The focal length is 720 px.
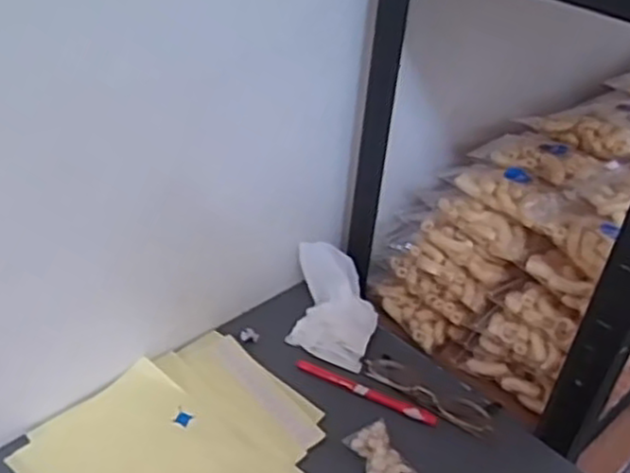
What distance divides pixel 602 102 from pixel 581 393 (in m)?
0.428

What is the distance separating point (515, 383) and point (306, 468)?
241 millimetres

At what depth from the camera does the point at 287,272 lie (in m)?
0.792

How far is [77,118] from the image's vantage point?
752mm

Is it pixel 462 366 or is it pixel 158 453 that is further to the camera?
pixel 462 366

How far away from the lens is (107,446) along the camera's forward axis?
622mm

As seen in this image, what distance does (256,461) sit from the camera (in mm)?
625

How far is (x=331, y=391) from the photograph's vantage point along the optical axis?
695 millimetres

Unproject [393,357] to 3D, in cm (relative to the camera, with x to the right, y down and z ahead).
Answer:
(8.0, 12.2, 72.9)

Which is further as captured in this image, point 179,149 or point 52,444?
point 179,149

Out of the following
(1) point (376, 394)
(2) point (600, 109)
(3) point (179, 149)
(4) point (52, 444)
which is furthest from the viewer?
(2) point (600, 109)

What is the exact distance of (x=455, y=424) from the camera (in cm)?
66.9

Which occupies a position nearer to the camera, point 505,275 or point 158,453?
point 158,453

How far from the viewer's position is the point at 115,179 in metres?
0.763

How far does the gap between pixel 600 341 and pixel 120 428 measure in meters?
0.428

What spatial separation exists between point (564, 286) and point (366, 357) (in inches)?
7.82

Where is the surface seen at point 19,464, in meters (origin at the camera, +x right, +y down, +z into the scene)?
(-0.256, 0.198, 0.598)

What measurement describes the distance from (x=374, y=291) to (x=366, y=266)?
3.5 cm

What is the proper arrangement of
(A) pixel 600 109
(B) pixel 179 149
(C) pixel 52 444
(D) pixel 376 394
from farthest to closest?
(A) pixel 600 109
(B) pixel 179 149
(D) pixel 376 394
(C) pixel 52 444

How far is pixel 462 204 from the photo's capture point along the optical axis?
0.757 meters

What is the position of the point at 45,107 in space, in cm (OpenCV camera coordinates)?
(-28.3, -13.6, 74.5)

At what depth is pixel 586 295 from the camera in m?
0.659

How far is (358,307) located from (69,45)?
40.4cm
